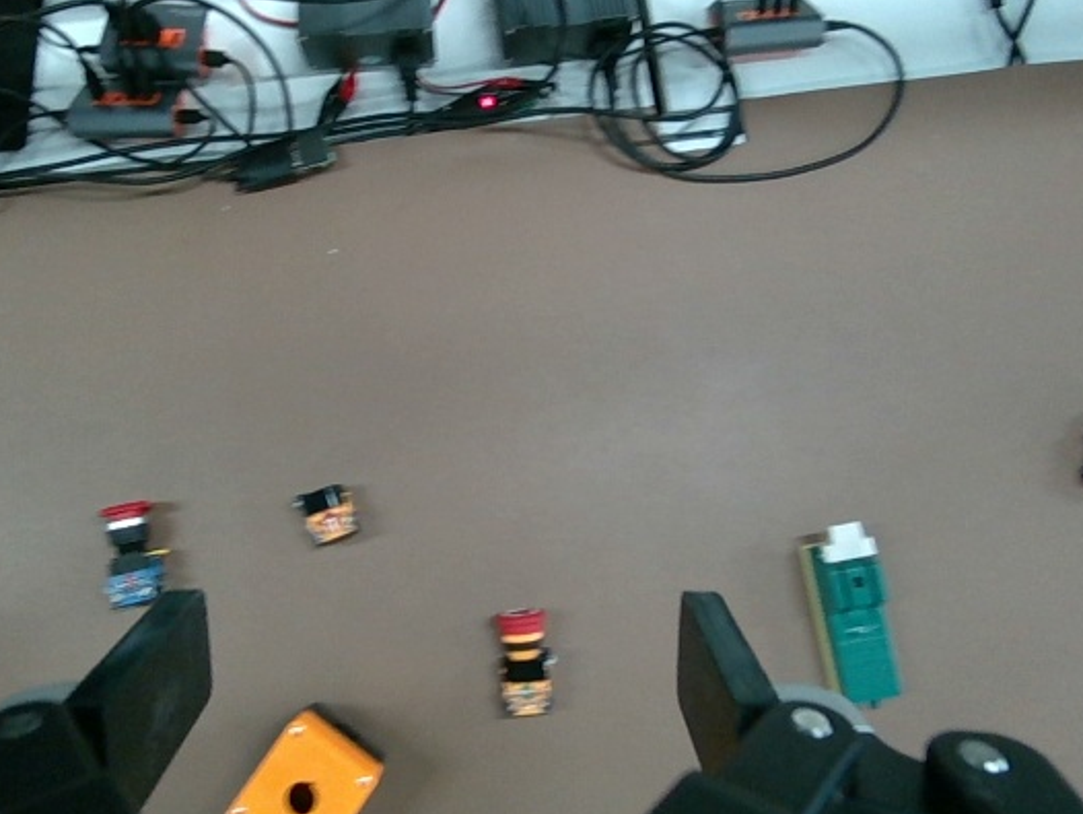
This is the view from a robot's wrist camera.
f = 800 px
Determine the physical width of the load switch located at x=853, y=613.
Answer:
Around 5.4 cm
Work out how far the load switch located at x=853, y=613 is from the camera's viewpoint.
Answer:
Around 60.7 cm
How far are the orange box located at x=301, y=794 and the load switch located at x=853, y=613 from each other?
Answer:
Around 42.6 cm
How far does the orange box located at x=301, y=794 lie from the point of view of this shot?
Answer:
Around 55.2 cm
